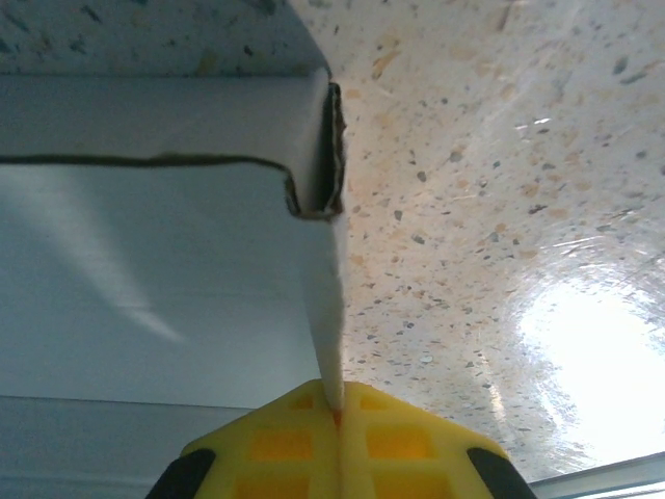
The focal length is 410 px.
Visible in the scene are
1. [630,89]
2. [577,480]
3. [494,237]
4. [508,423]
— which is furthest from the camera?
[577,480]

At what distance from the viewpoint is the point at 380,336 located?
11.6cm

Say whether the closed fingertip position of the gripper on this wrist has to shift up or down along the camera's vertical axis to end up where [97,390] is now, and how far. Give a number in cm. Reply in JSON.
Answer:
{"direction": "down", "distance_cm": 1.9}

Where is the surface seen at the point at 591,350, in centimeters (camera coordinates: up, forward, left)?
(-2.7, 11.2, -7.2)

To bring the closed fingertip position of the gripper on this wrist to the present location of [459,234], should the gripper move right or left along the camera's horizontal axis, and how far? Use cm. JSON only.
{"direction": "right", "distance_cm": 2.4}

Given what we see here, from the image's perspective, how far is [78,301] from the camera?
4.15 inches

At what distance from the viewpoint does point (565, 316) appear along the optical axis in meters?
0.100

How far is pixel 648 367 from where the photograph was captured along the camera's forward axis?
11.6 cm

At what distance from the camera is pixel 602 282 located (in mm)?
88

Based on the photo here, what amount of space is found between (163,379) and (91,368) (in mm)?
25

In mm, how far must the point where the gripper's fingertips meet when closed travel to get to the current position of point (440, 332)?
35

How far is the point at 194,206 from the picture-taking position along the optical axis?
74 mm

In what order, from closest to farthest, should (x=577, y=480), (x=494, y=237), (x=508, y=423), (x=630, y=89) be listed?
(x=630, y=89)
(x=494, y=237)
(x=508, y=423)
(x=577, y=480)

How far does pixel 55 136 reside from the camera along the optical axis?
62mm

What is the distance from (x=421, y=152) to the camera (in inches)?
2.62

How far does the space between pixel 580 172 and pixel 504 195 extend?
0.040 feet

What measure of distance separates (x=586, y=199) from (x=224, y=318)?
0.281 ft

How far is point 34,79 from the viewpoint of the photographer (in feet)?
0.207

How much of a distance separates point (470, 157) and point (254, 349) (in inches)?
3.25

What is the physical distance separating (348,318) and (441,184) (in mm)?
50

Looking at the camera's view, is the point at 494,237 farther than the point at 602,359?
No

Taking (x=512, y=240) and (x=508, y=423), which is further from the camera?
(x=508, y=423)

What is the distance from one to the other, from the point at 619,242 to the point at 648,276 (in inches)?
0.58

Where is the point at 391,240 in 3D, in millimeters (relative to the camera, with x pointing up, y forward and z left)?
(3, 84, -12)

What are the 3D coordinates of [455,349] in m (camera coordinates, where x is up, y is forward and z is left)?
(-0.028, 0.118, -0.035)

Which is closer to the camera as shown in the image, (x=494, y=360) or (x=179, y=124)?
(x=179, y=124)

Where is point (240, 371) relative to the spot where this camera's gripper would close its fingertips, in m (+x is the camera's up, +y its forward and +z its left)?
(-0.004, 0.040, 0.032)
